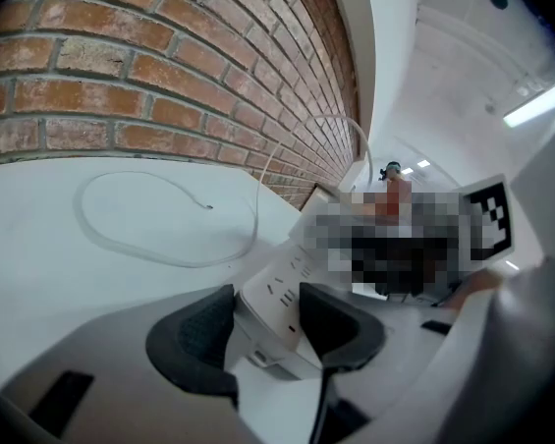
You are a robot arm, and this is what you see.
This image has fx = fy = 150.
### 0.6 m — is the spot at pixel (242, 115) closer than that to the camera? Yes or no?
Yes.

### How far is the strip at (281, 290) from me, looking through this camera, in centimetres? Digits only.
10.8

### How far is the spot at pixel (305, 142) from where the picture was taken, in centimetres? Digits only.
66.9

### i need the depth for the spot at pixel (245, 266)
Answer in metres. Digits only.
0.153

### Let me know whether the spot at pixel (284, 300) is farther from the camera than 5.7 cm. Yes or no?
Yes.

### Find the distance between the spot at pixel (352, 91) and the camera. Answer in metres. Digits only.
0.677

